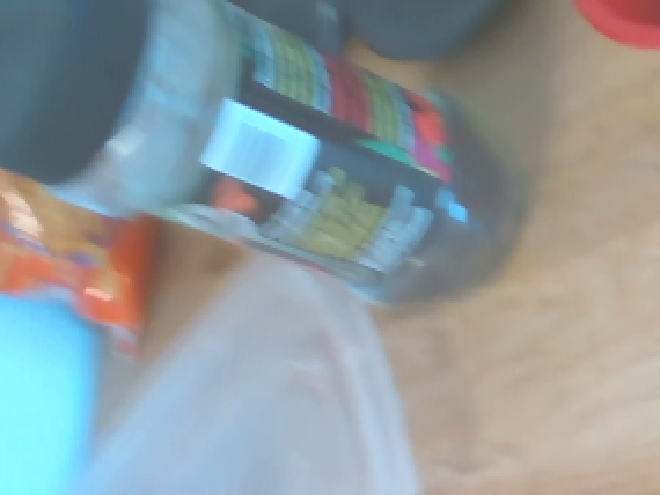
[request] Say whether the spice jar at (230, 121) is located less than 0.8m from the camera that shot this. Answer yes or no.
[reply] Yes
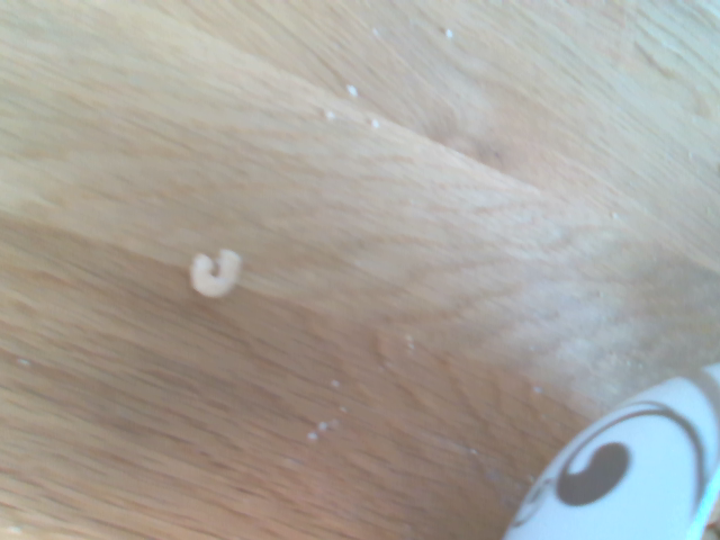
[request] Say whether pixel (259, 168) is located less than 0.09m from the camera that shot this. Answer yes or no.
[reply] No
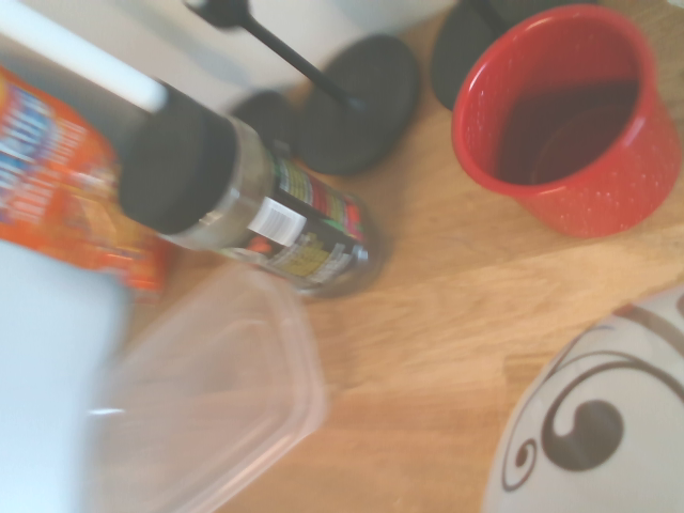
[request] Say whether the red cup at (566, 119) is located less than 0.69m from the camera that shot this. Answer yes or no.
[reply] Yes
